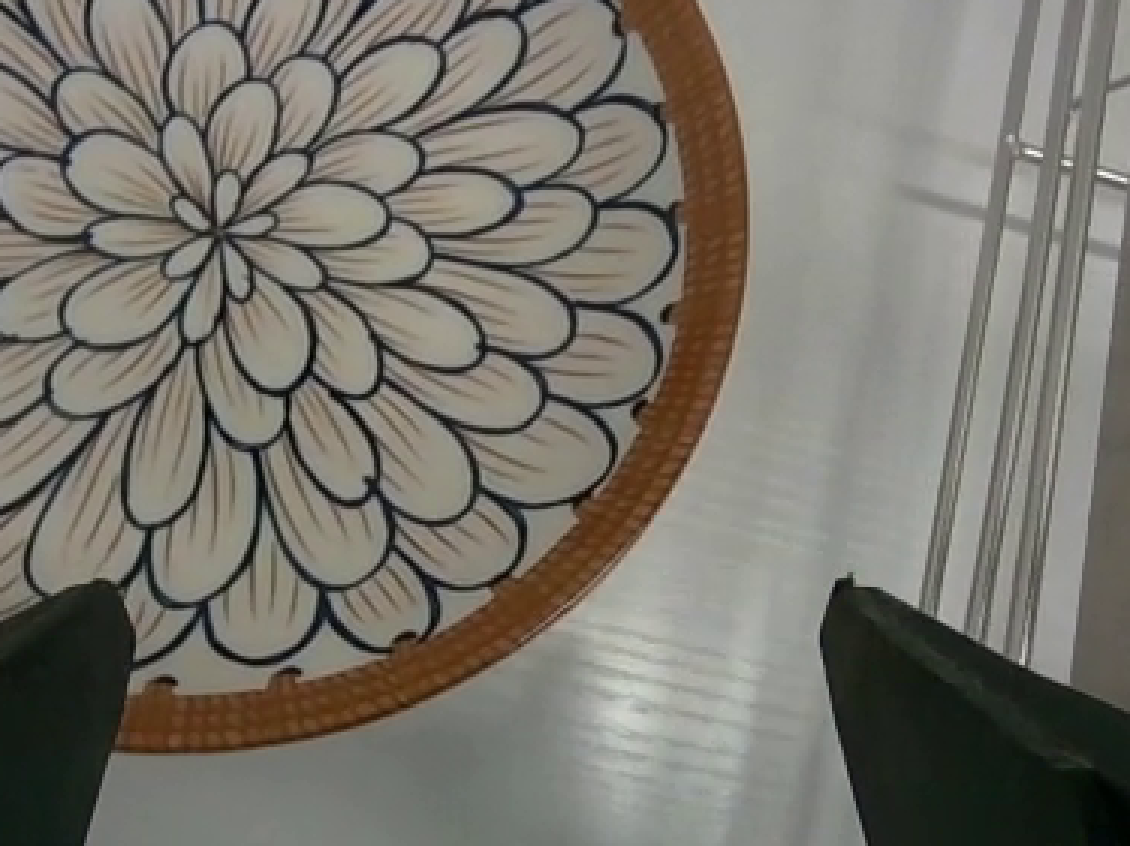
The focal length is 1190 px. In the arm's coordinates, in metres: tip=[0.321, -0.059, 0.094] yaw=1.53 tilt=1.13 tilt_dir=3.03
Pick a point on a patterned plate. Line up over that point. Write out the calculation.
Patterned plate: at (191, 188)
Going straight down, the gripper lands at: (431, 657)
Offset right in the picture ~ -0.048 m
Offset up in the picture ~ 0.097 m
Picture right, in the arm's axes = (cos(yaw), sin(yaw)) = (cos(1.53), sin(1.53)) = (0.041, 0.999)
Picture up, in the arm's axes = (-sin(yaw), cos(yaw)) = (-0.999, 0.041)
Move = offset right * picture right + offset up * picture up = -0.048 * (0.041, 0.999) + 0.097 * (-0.999, 0.041) = (-0.099, -0.044) m
Goal = tip + move = (0.321, -0.059) + (-0.099, -0.044) = (0.222, -0.103) m
Distance to move = sqrt((-0.099)**2 + (-0.044)**2) = 0.108 m
Lined up before the move (within 0.02 m)? 0.108 >= 0.02, so no
